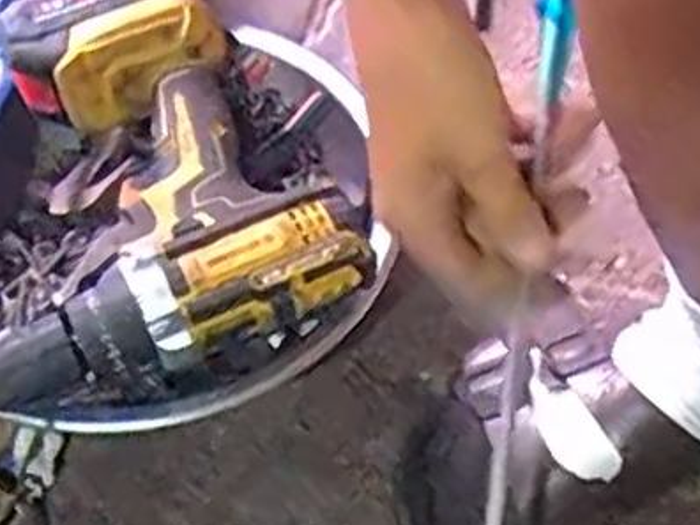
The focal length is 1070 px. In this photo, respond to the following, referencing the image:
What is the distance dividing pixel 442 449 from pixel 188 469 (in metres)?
0.136

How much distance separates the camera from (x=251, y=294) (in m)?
0.494

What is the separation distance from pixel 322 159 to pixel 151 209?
0.114 m

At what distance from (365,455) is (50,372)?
0.178 m

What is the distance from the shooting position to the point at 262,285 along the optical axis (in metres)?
0.495

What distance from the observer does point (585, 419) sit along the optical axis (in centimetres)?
54.4

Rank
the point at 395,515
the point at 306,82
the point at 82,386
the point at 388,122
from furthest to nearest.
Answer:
1. the point at 306,82
2. the point at 395,515
3. the point at 82,386
4. the point at 388,122

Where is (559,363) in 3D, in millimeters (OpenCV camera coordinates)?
(108, 52, 559)

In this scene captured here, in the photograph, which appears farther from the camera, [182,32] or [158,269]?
[182,32]

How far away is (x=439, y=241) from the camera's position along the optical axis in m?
0.417

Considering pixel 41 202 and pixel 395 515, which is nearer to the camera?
pixel 395 515

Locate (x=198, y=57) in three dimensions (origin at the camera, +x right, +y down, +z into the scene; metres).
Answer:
(-0.081, -0.110, 0.570)

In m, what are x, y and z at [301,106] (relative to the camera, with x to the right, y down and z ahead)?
(-0.028, -0.088, 0.603)

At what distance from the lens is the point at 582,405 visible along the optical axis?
548 mm

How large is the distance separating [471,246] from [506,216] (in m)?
0.022

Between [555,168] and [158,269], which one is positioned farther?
[158,269]

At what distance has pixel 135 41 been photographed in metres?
0.554

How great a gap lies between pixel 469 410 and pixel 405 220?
0.637 ft

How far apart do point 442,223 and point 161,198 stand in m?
0.172

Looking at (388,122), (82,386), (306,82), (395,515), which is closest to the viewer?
(388,122)

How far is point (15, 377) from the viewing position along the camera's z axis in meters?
0.483

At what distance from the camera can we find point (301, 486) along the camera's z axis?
566mm

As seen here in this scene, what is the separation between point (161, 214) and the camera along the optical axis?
52.2 cm
